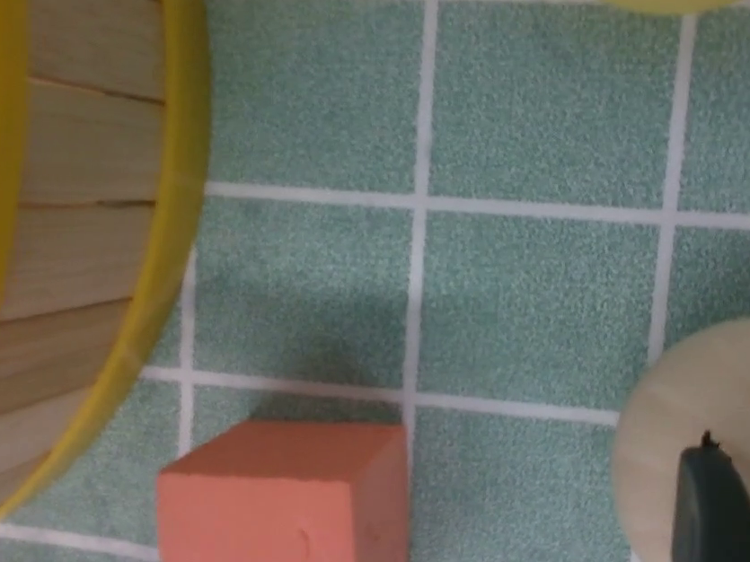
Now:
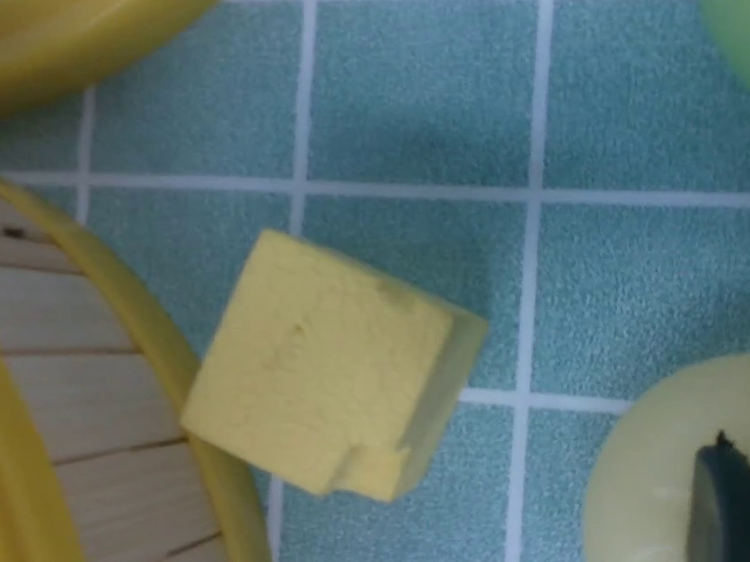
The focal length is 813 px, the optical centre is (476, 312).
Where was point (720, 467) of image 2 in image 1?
on the gripper
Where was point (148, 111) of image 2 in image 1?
out of view
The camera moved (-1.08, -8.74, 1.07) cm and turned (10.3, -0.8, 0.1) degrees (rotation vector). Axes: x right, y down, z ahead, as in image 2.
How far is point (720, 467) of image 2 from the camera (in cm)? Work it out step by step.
Same point in image 1: it moves with the camera, so can't triangulate
Depth by eye ~ 10.6 cm
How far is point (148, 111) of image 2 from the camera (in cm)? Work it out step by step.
Same point in image 1: out of view, so can't triangulate
Depth by eye ~ 17.1 cm
